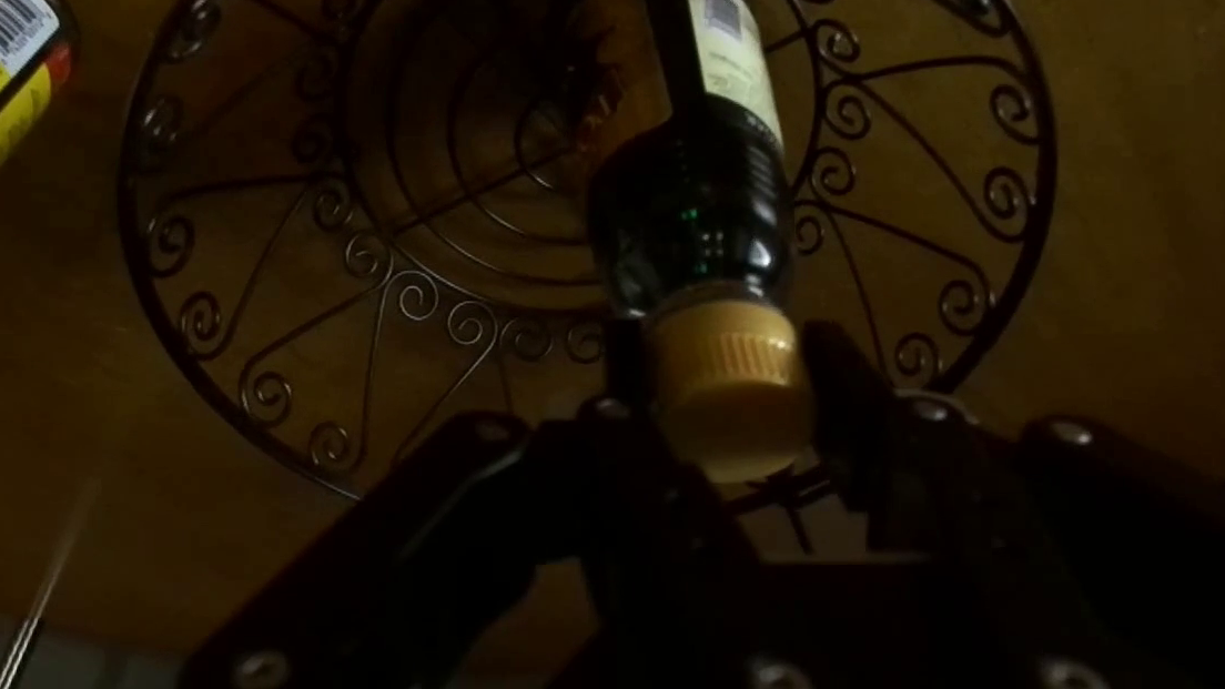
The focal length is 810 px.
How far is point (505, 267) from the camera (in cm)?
39.9
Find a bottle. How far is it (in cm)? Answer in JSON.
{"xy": [679, 130], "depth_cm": 19.2}
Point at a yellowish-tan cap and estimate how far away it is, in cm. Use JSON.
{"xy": [728, 376], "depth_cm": 15.0}
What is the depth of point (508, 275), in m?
0.401
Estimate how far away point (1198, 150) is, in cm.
39.1
